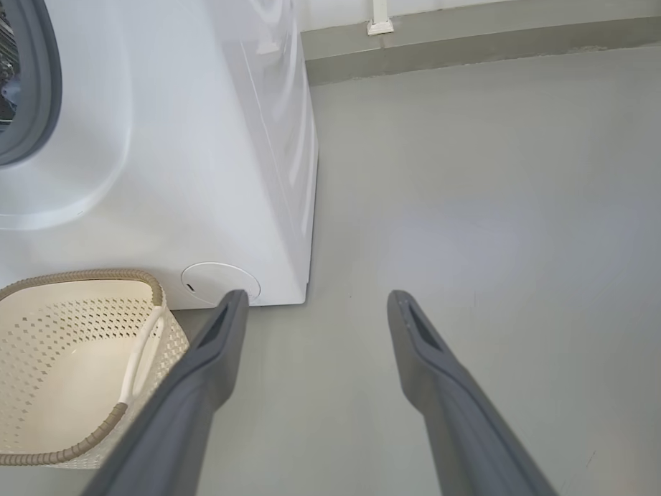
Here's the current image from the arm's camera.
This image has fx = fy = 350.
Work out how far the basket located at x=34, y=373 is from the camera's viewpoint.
about 0.446m
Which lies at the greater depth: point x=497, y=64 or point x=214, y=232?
point x=497, y=64
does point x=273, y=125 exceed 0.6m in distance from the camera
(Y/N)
N
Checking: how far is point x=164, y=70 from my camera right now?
about 0.238m
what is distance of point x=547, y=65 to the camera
about 0.868m
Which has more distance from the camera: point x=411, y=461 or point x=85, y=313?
point x=85, y=313
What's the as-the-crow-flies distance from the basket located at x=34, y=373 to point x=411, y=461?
about 0.496m
